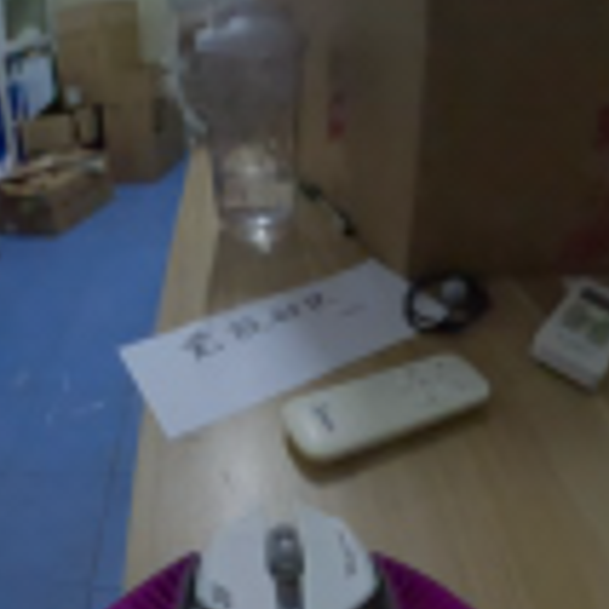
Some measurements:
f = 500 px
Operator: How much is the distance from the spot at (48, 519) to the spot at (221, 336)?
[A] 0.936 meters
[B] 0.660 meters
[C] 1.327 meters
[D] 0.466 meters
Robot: A
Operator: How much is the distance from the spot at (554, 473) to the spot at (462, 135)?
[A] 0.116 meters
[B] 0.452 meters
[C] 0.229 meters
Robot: C
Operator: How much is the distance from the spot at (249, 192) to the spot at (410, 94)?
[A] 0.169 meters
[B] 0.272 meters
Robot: A
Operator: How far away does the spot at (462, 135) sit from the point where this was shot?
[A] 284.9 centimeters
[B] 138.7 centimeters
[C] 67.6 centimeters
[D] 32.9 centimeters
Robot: D
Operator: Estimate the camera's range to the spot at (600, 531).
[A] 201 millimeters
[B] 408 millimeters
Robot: A
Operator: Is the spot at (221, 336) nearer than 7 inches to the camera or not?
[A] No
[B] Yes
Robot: A
